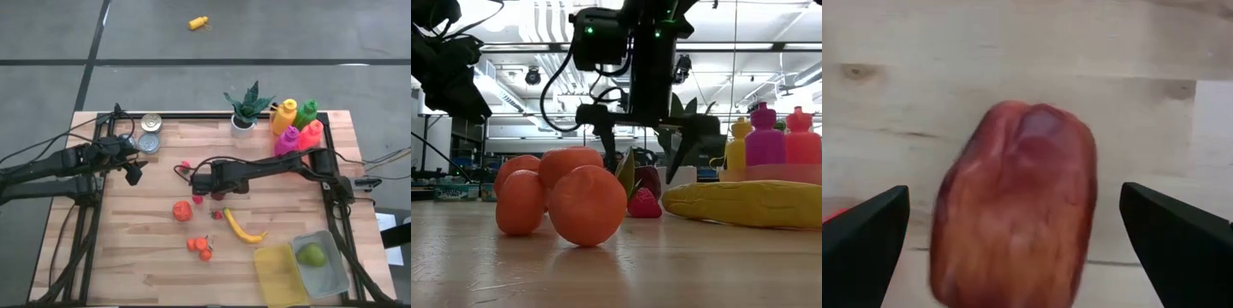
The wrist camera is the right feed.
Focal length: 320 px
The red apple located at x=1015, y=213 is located 1.4 cm from the end effector's fingertips.
